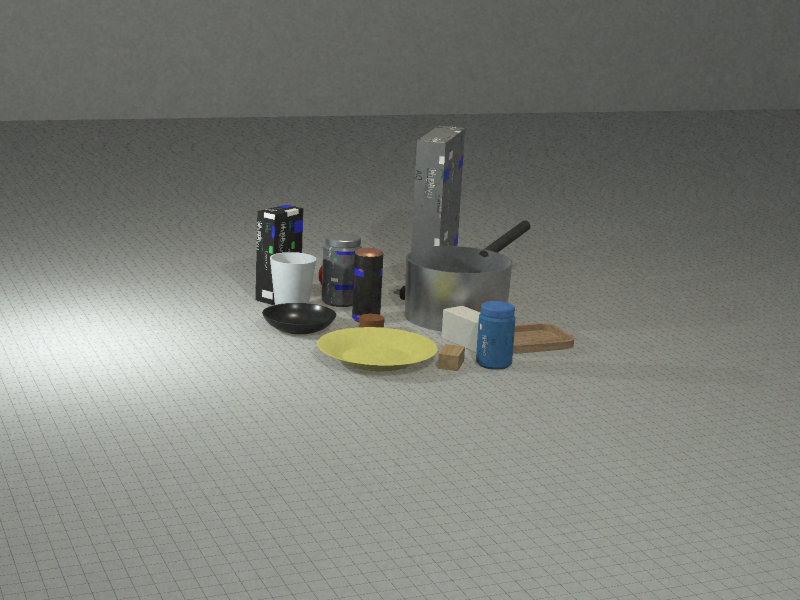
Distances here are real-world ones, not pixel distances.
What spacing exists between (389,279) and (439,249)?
213 millimetres

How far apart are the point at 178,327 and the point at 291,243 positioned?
0.987 feet

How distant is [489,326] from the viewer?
236.7 centimetres

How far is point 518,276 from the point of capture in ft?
9.783

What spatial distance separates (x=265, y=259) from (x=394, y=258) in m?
0.468

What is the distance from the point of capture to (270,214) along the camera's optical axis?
264.4 centimetres

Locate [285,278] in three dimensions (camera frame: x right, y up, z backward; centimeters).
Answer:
(-21.2, 4.0, -260.1)

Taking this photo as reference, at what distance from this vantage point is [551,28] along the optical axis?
5.161 m

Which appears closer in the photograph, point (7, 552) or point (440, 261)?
point (7, 552)

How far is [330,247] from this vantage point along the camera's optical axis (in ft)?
8.768

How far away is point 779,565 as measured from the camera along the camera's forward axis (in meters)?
1.734

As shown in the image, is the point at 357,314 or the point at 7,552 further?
the point at 357,314

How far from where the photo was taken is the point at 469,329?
2.479 metres

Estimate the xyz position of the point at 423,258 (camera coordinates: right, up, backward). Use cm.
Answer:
(4.5, 8.0, -271.2)

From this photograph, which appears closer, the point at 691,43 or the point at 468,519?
the point at 468,519

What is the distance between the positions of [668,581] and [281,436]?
637 millimetres

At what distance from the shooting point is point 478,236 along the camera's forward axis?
331.0 cm
